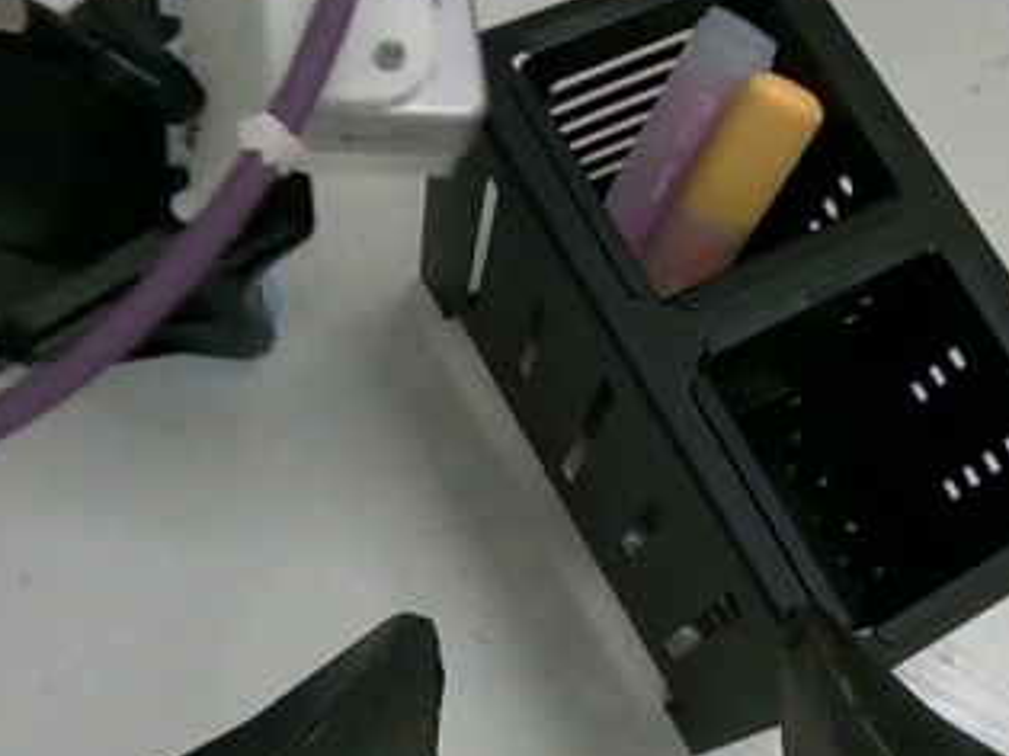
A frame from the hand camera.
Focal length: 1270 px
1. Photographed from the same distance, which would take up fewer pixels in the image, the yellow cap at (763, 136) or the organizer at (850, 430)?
the yellow cap
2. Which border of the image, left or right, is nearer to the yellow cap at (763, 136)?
right
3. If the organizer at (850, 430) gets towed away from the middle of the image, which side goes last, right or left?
left
